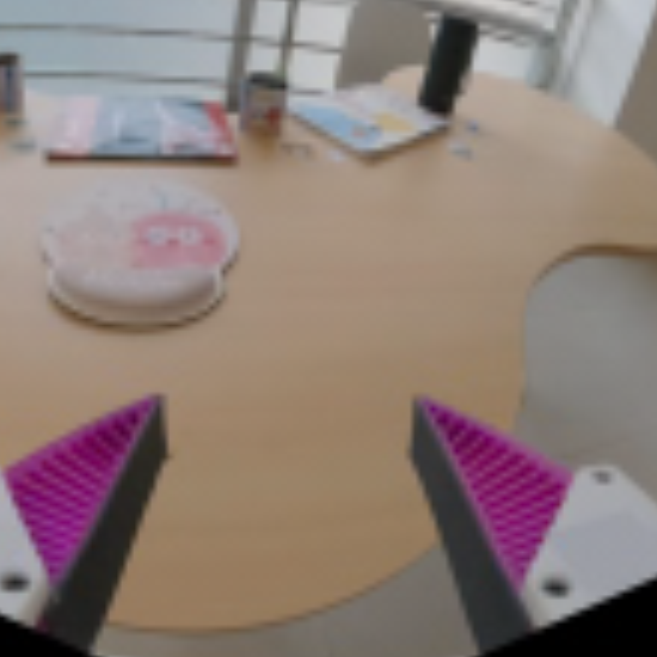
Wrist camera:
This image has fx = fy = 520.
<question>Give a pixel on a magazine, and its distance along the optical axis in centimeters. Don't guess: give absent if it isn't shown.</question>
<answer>column 379, row 116, 91.1 cm</answer>
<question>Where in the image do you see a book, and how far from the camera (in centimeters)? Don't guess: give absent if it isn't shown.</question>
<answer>column 140, row 128, 71.5 cm</answer>
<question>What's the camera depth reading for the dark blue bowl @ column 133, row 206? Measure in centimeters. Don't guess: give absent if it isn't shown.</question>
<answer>absent</answer>
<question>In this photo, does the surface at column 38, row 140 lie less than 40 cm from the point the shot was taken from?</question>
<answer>No</answer>
